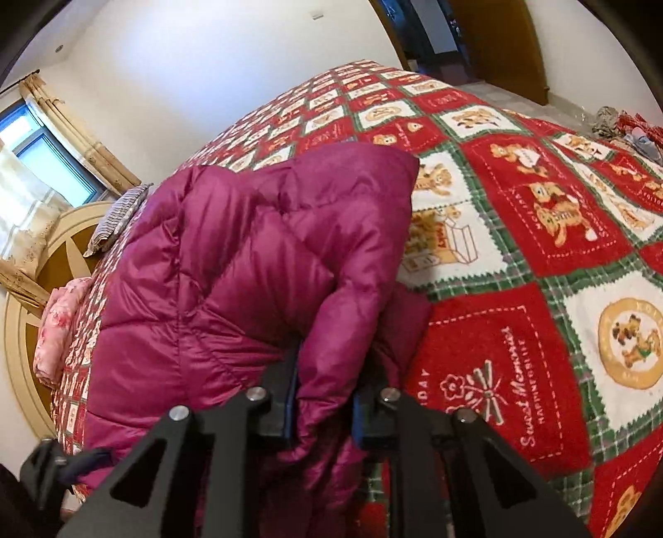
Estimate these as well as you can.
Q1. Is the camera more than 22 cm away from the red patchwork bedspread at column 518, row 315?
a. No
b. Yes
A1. a

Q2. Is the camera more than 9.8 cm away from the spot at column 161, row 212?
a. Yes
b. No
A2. a

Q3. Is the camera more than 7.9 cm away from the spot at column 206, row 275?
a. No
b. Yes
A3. b

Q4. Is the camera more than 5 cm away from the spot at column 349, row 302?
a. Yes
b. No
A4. a

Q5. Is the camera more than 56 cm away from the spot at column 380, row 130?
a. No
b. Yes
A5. a

